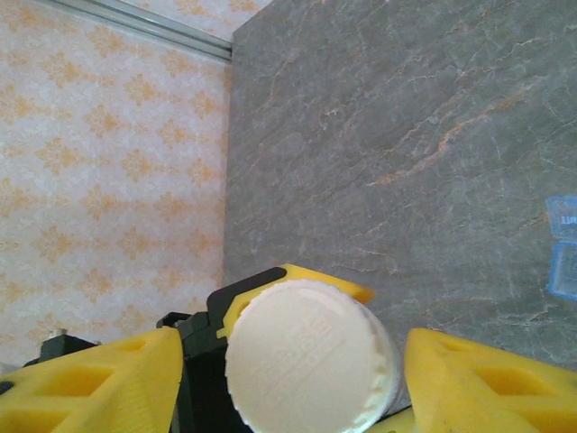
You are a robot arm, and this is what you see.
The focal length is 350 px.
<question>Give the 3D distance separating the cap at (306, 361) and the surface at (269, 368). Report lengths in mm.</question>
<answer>Somewhere around 11 mm.</answer>
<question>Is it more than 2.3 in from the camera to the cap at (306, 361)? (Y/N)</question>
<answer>Y</answer>
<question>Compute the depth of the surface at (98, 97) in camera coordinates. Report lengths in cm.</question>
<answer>I'd say 60.7 cm.</answer>
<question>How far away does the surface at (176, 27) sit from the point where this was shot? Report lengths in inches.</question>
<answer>The depth is 26.1 in.</answer>
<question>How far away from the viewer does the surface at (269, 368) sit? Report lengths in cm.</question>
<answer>That's 9.7 cm.</answer>
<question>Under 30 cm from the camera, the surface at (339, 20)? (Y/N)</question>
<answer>N</answer>
